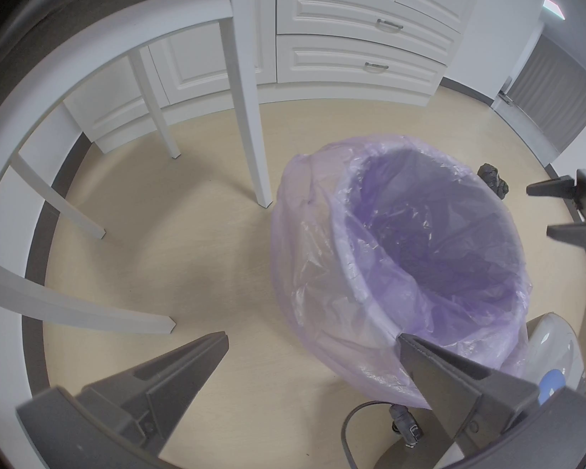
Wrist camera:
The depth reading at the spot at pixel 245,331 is 0.31 m.
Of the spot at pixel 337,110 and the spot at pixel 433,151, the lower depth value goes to the spot at pixel 433,151.
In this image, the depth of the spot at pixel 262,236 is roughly 0.39 m.
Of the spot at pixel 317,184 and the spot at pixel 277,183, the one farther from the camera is the spot at pixel 277,183.
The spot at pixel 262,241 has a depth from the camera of 0.38 m.
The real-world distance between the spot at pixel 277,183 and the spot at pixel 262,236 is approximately 0.15 m.
